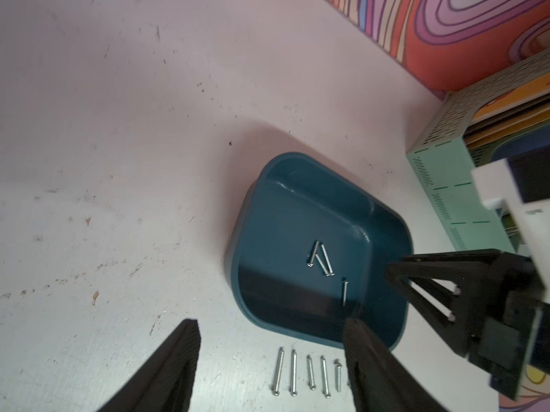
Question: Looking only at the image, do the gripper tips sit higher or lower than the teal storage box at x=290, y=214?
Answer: In the image, the gripper tips appear lower than the teal storage box at x=290, y=214.

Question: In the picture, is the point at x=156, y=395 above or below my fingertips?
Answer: In the picture, the point at x=156, y=395 is below the fingertips.

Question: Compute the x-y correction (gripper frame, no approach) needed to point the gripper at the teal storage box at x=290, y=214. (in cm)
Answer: Shift 2.9 cm to the right and 6.0 cm down.

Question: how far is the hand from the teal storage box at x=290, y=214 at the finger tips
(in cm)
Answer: My estimate: 21.1 cm.

